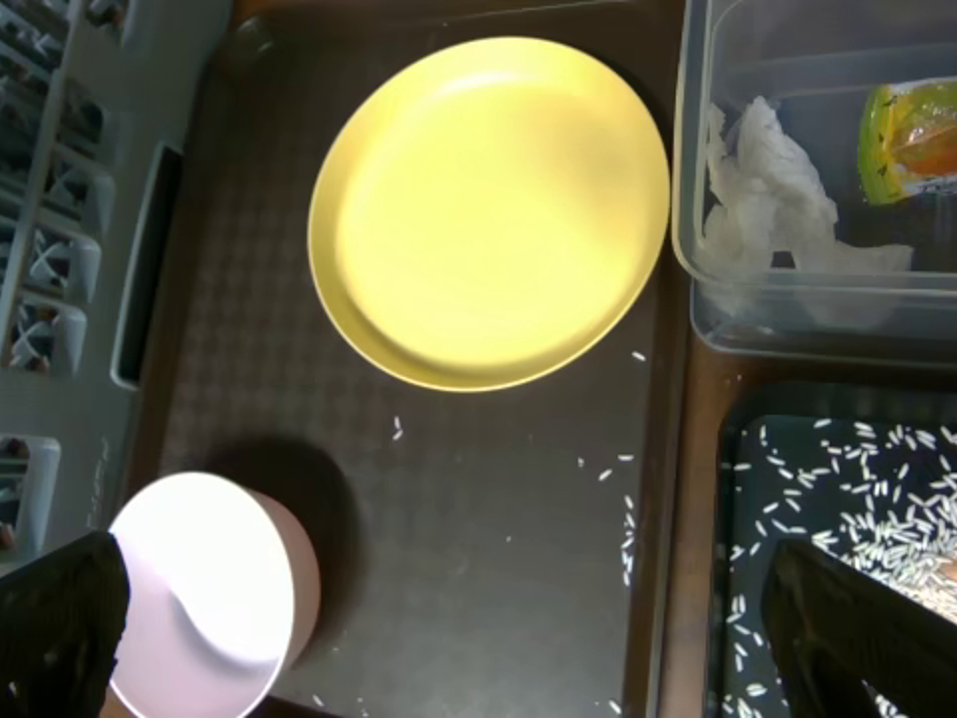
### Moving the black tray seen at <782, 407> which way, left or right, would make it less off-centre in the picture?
left

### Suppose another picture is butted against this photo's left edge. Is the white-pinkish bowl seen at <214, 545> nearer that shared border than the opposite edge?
yes

